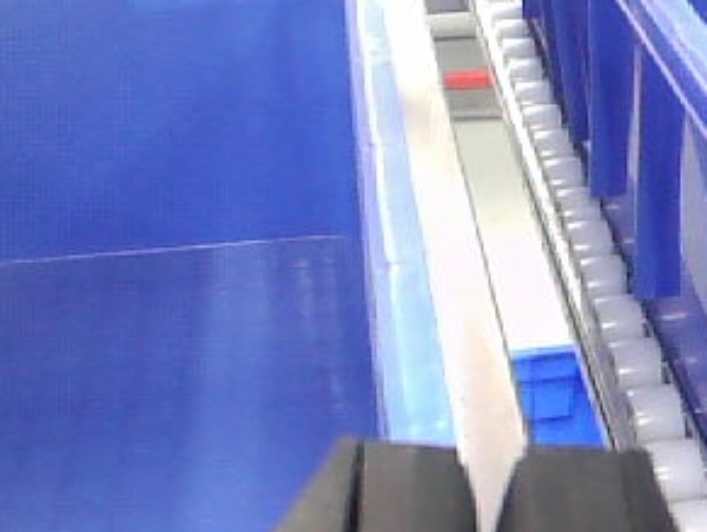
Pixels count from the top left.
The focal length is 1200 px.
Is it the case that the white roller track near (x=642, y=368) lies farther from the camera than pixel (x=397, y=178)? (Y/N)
Y

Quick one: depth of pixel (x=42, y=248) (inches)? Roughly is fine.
24 inches

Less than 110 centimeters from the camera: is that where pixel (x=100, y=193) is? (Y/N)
Y

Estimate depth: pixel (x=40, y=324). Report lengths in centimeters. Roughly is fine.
58 centimeters

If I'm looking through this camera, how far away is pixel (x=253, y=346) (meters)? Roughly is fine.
0.55 meters

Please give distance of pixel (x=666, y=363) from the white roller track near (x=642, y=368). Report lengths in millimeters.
12 millimeters

